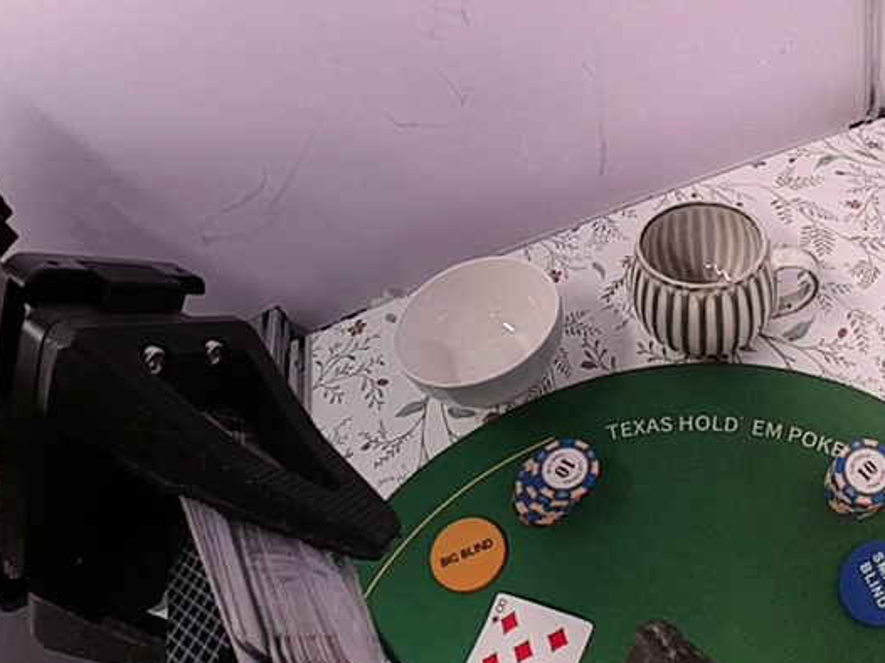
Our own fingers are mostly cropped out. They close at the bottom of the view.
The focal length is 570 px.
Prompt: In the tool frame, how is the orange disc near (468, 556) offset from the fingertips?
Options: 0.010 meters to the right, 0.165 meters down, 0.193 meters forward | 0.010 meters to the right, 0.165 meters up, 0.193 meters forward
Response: 0.010 meters to the right, 0.165 meters down, 0.193 meters forward

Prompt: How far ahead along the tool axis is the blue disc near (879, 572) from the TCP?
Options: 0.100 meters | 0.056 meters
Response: 0.100 meters

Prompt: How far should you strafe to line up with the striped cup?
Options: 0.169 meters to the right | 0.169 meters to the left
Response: 0.169 meters to the right

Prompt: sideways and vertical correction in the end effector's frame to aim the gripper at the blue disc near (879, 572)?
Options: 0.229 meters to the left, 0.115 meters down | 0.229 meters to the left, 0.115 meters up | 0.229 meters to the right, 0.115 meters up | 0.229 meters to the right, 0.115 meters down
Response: 0.229 meters to the right, 0.115 meters down

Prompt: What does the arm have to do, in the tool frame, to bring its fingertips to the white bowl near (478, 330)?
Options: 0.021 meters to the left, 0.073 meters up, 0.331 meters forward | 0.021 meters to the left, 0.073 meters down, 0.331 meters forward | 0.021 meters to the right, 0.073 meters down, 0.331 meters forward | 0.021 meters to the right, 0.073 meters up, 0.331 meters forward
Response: 0.021 meters to the right, 0.073 meters down, 0.331 meters forward

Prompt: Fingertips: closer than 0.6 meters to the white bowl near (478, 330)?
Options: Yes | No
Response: Yes

